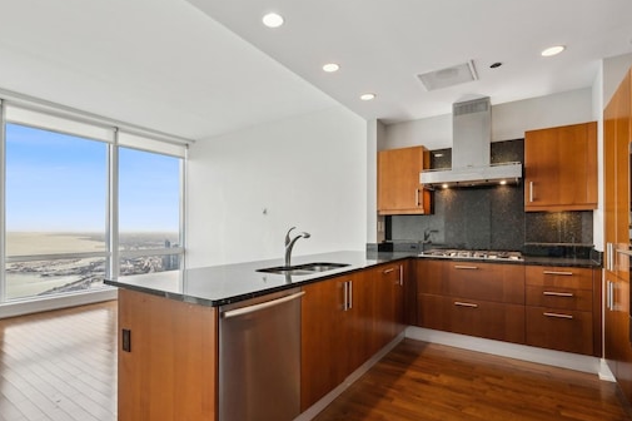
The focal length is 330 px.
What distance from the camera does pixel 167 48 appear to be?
10.0 feet

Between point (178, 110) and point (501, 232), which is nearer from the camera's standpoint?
point (501, 232)

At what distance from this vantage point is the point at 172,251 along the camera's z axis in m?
6.21

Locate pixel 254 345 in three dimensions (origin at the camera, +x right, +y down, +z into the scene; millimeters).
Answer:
(-292, 635, 1504)

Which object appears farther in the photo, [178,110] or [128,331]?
[178,110]

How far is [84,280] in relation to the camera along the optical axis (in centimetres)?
496

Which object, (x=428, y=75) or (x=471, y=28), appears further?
(x=428, y=75)

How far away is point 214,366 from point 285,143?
4.30 m

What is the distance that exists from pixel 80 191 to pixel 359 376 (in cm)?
498

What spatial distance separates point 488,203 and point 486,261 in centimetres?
88

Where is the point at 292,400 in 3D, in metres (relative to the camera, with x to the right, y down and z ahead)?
(-0.14, 1.05, 1.77)

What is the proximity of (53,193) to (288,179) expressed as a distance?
3.53 meters

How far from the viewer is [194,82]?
3.81 meters

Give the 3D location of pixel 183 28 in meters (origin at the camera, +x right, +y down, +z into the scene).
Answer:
(-1.11, -1.50, 2.75)

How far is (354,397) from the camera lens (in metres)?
2.31

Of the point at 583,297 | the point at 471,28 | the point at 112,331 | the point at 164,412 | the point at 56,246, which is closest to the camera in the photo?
the point at 164,412

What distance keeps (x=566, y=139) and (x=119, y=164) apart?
604 centimetres

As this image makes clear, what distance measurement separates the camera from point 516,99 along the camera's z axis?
374 cm

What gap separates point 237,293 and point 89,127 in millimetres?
5164

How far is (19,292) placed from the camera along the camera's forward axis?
4223 millimetres

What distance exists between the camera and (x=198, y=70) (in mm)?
3517

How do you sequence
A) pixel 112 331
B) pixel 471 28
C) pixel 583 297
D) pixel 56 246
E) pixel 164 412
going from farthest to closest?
pixel 56 246 → pixel 112 331 → pixel 583 297 → pixel 471 28 → pixel 164 412

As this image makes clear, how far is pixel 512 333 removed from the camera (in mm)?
3068
